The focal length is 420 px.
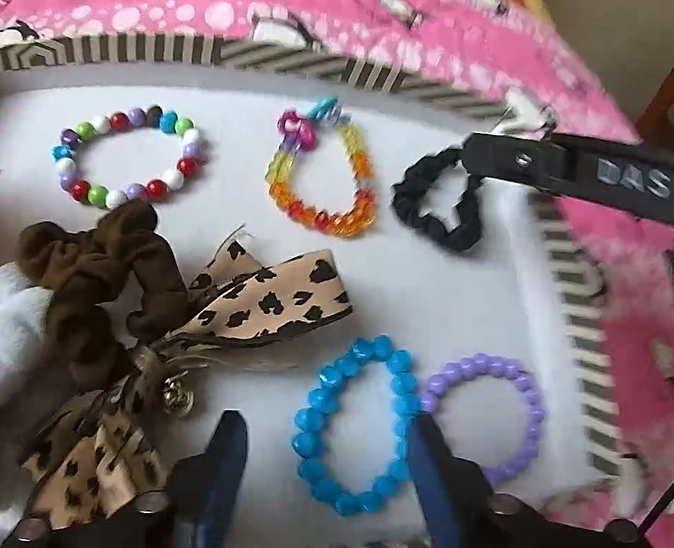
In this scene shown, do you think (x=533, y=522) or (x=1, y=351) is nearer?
(x=533, y=522)

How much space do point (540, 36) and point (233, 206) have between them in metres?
0.379

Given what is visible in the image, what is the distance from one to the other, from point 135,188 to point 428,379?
0.151 meters

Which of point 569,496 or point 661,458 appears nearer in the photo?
point 569,496

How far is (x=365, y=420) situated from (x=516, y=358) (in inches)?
3.58

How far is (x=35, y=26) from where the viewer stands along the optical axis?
19.6cm

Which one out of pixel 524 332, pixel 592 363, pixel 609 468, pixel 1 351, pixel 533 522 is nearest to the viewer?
pixel 533 522

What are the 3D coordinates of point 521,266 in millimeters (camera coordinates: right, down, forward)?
(105, -6, 227)

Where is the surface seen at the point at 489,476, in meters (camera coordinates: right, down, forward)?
(0.067, 0.086, 0.160)

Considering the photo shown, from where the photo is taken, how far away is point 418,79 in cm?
22.4

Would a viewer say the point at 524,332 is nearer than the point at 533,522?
No

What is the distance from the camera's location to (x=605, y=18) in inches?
23.16

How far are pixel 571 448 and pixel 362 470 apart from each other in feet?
0.363

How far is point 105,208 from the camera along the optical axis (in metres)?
0.164

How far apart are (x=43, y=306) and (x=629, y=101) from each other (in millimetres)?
1122

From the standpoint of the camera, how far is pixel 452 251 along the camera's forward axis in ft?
0.703

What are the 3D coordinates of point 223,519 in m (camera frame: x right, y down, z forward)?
(-0.025, 0.054, 0.080)

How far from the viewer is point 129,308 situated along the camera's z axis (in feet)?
0.421

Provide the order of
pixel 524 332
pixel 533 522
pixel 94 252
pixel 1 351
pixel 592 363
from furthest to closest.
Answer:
pixel 524 332
pixel 592 363
pixel 94 252
pixel 1 351
pixel 533 522

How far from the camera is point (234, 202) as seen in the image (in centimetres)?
18.6

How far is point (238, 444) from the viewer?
104 millimetres

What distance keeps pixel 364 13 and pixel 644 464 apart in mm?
368

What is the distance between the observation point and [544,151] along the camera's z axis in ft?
0.374
